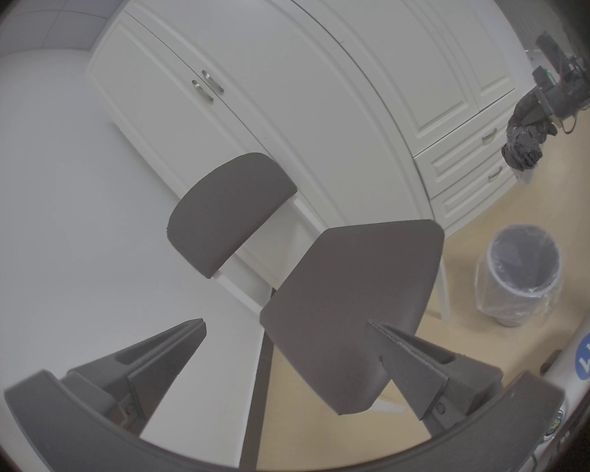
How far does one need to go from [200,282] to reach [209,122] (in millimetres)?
685

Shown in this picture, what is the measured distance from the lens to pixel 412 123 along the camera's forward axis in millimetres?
464

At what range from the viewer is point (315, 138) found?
1.697 ft

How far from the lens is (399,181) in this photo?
0.57 m

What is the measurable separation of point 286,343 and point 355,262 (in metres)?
0.23

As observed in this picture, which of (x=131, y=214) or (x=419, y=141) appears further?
(x=131, y=214)

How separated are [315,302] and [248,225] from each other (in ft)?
0.87

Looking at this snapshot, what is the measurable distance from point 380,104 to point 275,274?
2.565 ft

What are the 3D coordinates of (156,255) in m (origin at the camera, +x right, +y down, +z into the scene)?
(-0.598, 0.085, 0.627)

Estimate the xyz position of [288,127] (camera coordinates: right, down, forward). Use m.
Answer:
(-0.017, -0.343, 0.501)

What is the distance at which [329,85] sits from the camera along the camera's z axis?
429 mm

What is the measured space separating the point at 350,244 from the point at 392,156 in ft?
1.18

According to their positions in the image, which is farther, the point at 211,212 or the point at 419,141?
the point at 419,141

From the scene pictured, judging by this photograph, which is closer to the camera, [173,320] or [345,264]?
[345,264]

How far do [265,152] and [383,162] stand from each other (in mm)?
402

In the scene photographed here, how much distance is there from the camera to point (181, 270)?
2.299 ft

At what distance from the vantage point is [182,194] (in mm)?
619

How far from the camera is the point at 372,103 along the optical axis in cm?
44.6

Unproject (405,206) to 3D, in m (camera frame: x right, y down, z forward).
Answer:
(0.429, -0.114, 0.615)

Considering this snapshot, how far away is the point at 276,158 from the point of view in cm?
55.0

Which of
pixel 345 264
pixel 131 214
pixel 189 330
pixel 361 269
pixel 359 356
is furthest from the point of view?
pixel 131 214

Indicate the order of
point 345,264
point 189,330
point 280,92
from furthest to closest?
point 280,92 > point 345,264 > point 189,330

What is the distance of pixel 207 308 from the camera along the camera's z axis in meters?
0.71
